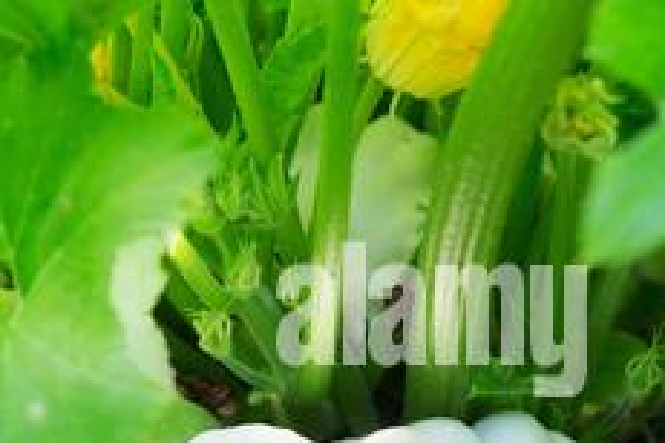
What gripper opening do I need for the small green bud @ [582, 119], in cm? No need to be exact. Something like 2 centimetres.
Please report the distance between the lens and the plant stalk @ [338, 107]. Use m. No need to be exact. The plant stalk @ [338, 107] sits about 1.18 metres away.
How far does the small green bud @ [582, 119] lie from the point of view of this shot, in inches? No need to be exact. Roughly 45 inches from the viewpoint.
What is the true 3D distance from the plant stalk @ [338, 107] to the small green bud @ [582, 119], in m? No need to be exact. I get 0.09 metres.
